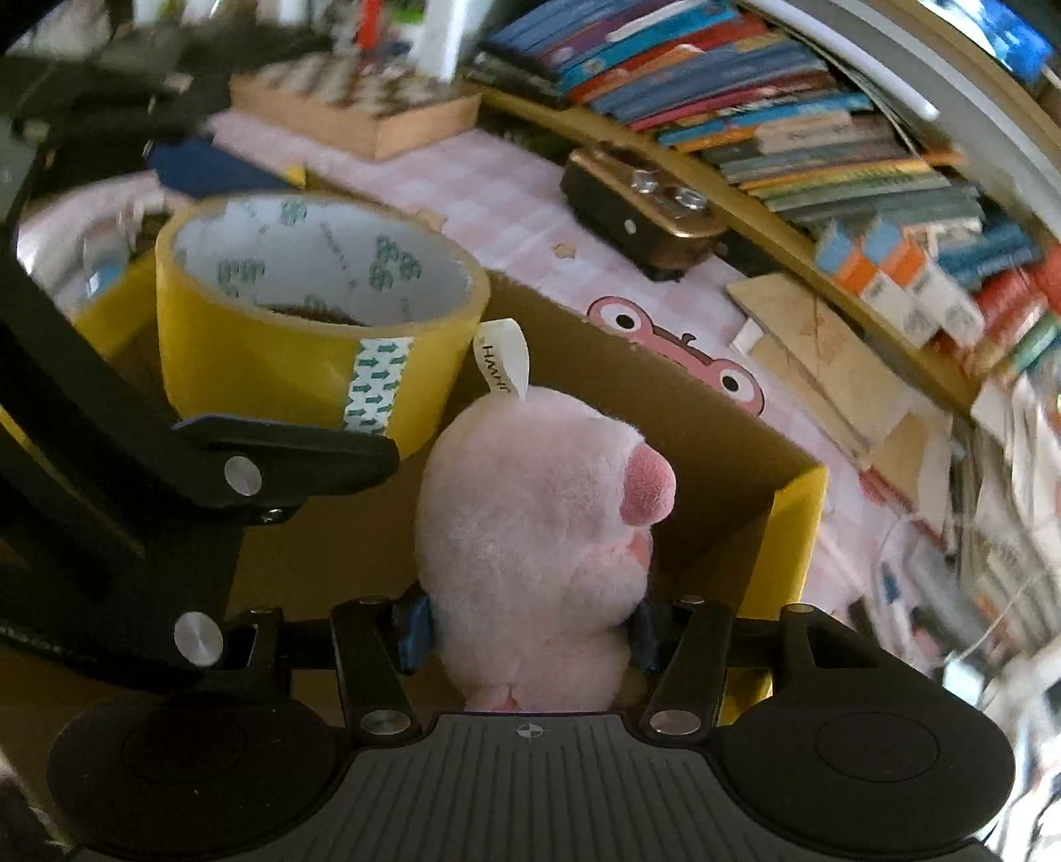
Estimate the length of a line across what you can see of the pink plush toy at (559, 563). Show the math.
Actual size ≈ 5.4 cm
Edges: (417, 523), (645, 588)
Size in the image = √((645 - 417)² + (588 - 523)²) = 237 px
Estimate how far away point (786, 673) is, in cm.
6.5
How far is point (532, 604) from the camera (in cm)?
10.5
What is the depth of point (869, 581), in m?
0.28
